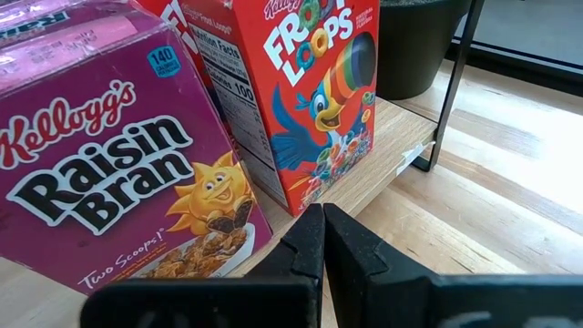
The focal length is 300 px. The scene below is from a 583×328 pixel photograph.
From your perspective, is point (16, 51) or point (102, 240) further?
point (102, 240)

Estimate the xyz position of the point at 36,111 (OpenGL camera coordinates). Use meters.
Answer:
(-0.062, 0.013, -0.069)

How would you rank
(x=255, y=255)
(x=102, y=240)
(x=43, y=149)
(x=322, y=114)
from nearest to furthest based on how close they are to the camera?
(x=43, y=149) → (x=102, y=240) → (x=322, y=114) → (x=255, y=255)

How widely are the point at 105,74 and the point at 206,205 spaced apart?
2.40 inches

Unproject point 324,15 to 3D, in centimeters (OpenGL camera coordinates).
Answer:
(1.0, 5.7, -11.1)

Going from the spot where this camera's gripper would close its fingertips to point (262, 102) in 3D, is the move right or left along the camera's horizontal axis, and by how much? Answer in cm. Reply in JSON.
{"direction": "left", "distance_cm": 2.4}

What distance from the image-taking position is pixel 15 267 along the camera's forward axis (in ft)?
0.599

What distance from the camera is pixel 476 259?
18.5 centimetres

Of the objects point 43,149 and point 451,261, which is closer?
point 43,149

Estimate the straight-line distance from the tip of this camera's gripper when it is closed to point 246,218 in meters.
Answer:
0.047

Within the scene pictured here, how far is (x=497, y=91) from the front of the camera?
281mm

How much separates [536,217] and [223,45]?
8.75 inches

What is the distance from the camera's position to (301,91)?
12.2 cm

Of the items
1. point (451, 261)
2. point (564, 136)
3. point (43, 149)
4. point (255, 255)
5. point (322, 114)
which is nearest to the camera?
point (43, 149)

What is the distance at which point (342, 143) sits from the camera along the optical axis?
0.540ft

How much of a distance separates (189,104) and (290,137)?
50 millimetres

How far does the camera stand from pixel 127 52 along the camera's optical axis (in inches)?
2.93

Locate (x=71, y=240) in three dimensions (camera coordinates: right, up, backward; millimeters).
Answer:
(-70, -23, -91)

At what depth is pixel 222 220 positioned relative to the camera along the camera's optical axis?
0.130 m

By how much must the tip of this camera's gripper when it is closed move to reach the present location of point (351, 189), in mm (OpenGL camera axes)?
(22, 4, -71)

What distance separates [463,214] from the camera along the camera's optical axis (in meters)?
0.206

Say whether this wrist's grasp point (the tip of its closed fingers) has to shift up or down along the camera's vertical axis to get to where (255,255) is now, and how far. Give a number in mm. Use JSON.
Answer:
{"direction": "down", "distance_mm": 30}

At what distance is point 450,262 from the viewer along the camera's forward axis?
186 millimetres

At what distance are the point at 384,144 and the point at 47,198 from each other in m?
0.176

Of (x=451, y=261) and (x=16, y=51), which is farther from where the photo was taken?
(x=451, y=261)

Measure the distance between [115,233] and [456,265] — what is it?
18.7 cm

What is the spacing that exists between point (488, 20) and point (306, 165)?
1.083 ft
